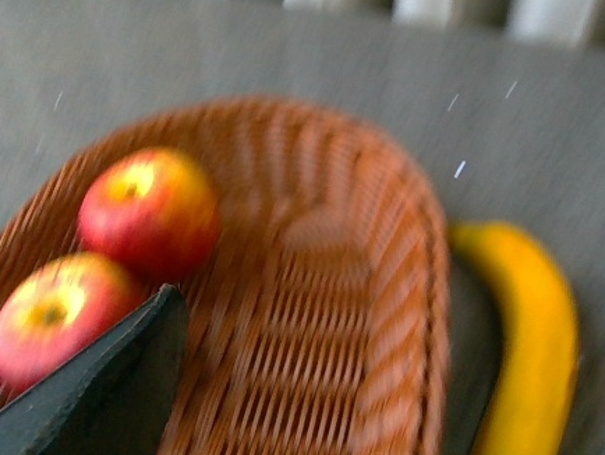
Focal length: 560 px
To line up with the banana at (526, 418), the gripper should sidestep right.
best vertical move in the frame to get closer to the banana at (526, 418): down
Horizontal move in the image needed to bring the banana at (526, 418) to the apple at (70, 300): left.
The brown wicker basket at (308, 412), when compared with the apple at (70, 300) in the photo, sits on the right.
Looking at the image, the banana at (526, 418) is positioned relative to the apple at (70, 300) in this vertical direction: down.
